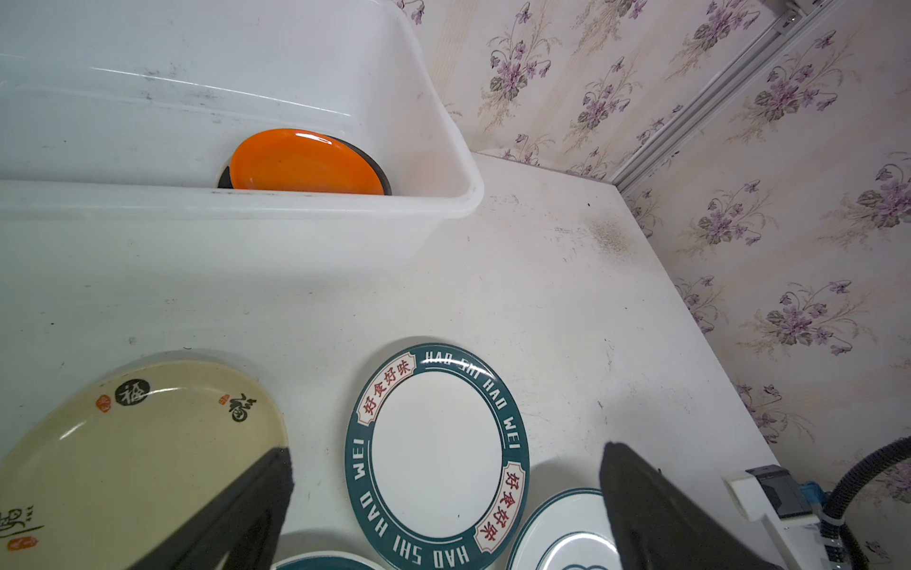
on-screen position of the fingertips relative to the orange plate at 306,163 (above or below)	below
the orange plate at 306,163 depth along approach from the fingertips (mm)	321
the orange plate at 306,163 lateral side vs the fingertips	left
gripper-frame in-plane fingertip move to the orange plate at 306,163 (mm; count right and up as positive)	-165, 35
